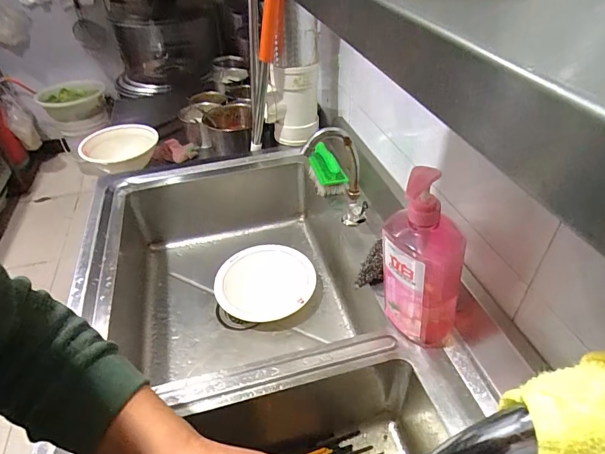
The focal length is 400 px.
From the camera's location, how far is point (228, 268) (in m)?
0.886

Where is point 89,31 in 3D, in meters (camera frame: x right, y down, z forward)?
(-1.210, -1.110, 2.279)

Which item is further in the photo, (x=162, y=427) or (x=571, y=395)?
(x=162, y=427)

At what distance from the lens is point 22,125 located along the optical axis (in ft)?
7.859

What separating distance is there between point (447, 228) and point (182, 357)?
54.4cm

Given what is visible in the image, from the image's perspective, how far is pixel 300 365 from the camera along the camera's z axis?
1.778 feet

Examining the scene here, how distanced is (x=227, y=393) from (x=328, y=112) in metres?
0.826

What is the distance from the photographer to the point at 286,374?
527mm

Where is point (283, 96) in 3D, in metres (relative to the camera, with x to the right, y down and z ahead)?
(-0.044, -0.298, 0.911)

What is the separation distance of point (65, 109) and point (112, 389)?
2.450m

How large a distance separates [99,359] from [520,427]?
35.3cm

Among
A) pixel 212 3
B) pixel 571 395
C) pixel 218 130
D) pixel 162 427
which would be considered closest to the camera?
pixel 571 395

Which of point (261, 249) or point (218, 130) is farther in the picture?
point (218, 130)

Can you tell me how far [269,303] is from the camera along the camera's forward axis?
79.5cm

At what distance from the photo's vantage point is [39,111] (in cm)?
239.6

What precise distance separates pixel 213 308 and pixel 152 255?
221 millimetres

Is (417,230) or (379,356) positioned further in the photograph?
(379,356)

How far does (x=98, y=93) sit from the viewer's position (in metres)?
2.321

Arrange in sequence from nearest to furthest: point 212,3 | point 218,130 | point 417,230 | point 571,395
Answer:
point 571,395, point 417,230, point 218,130, point 212,3

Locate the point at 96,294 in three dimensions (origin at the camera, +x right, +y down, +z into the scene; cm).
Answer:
(-33.7, 11.0, 65.5)

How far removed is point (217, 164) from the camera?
0.939 m

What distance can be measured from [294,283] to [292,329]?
0.318 feet

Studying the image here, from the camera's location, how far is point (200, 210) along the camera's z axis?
1.104 meters
